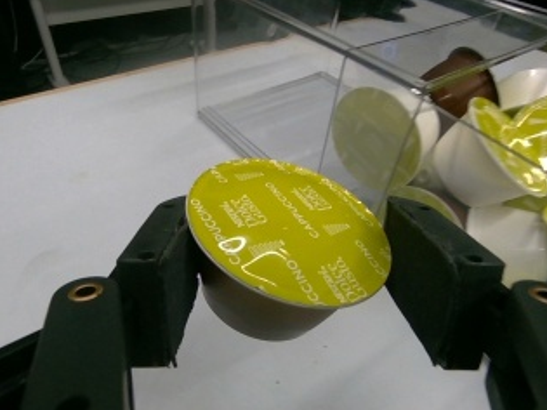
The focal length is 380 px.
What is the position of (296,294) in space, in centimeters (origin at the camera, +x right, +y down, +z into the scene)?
(0.5, 1.9, 8.0)

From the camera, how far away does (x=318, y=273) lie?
0.281ft

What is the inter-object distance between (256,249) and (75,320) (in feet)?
0.13

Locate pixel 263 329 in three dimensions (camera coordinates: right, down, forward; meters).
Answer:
(-0.003, 0.030, 0.091)

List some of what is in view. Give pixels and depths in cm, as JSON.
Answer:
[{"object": "yellow-lidded brown coffee capsule", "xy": [280, 244], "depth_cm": 8.9}]

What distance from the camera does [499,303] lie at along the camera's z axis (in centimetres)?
7.6

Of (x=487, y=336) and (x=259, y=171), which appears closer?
(x=487, y=336)

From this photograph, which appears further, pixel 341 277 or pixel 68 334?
pixel 341 277

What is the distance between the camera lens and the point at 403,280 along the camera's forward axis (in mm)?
93

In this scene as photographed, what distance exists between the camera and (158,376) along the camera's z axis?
20.3 cm

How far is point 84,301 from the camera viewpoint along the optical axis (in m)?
0.06

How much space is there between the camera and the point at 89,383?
0.160 ft

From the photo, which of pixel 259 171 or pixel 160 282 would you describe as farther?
pixel 259 171

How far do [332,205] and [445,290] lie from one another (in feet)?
0.14

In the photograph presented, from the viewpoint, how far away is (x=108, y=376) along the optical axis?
0.05m

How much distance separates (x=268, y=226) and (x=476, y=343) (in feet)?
0.17

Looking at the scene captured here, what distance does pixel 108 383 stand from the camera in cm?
4.9

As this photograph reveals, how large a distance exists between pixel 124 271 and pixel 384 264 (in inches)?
2.36
